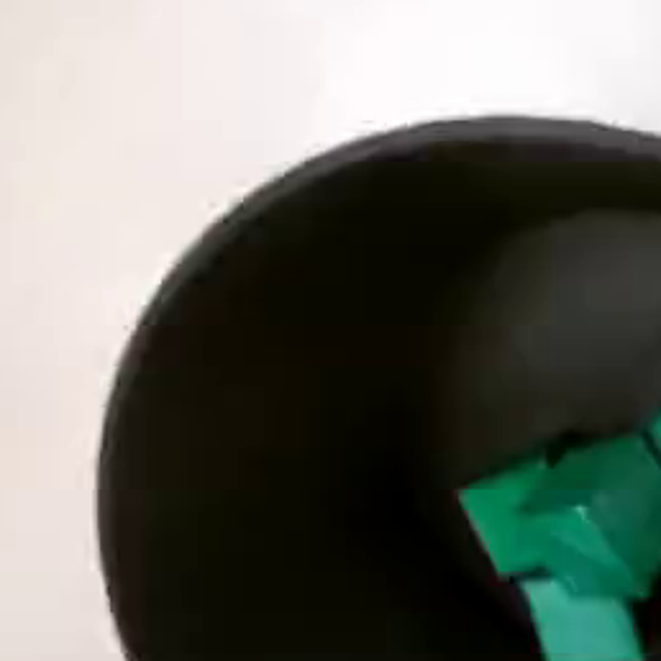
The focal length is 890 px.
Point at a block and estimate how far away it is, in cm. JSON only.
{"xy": [587, 631], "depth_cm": 21.4}
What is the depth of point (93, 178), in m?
0.278
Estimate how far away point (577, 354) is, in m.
0.221
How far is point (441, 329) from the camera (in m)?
0.227
